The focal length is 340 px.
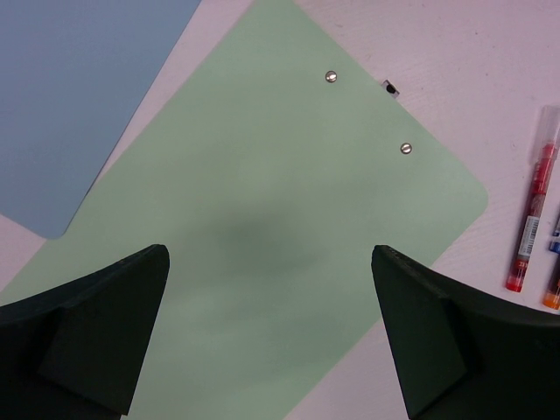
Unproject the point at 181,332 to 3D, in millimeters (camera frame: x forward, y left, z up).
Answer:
(251, 75, -87)

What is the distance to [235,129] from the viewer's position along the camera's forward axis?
24.2 centimetres

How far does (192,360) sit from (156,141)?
0.162m

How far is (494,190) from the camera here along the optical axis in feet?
0.840

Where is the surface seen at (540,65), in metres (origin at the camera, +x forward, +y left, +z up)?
(0.251, -0.191, 0.111)

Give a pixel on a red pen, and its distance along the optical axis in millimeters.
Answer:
[534,211], 252 millimeters

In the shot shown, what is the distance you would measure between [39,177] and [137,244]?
0.082 metres

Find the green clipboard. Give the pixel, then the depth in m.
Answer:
[263,220], 0.248 m

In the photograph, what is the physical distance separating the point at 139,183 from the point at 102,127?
46 mm

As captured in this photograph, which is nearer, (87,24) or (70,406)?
(70,406)

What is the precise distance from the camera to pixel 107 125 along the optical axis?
0.237 m

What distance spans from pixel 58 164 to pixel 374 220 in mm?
229

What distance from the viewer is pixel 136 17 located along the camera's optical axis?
233 mm

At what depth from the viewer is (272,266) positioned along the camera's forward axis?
25.1 centimetres

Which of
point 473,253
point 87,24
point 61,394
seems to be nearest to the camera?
point 61,394

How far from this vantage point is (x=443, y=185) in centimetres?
25.3

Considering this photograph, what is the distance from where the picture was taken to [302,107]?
0.244 metres

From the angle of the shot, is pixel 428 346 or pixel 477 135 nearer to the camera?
pixel 428 346

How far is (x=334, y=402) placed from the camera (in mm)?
262
